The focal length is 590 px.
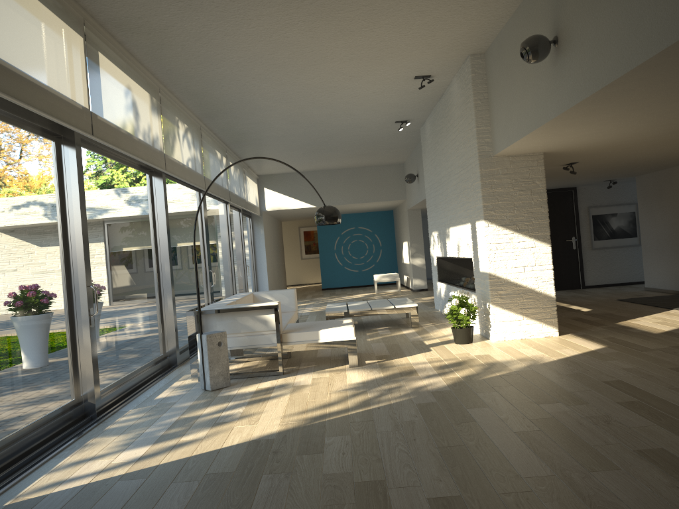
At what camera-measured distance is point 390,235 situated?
1737cm

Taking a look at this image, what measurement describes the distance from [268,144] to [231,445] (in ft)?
24.3

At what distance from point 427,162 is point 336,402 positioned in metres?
6.02

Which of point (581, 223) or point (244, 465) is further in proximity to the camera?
point (581, 223)

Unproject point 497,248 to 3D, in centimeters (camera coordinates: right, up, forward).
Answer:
(167, -2, 622)

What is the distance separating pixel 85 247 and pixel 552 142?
13.9ft

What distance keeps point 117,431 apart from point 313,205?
10291 millimetres

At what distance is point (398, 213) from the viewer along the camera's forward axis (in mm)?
16051

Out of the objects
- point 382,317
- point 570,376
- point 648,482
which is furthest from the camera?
point 382,317

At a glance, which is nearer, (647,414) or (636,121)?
(647,414)

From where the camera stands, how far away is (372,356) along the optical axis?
5.90 m

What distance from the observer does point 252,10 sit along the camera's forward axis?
469 cm

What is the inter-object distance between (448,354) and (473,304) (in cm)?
71

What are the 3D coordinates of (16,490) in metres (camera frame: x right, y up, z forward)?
(-1.64, -1.24, 2.98)

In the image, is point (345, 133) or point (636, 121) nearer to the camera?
point (636, 121)

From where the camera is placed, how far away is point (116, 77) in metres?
5.03

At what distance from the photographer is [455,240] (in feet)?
25.5

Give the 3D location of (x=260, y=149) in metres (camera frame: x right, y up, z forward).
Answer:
(-1.42, 1.77, 10.64)

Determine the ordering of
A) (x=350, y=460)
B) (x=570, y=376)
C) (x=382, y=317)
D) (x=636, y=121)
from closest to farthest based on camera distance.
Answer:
(x=350, y=460), (x=570, y=376), (x=636, y=121), (x=382, y=317)

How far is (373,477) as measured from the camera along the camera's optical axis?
2.77 metres

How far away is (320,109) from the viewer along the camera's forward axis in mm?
8076

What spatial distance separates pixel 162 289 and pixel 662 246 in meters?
7.75

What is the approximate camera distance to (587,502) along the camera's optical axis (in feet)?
7.66
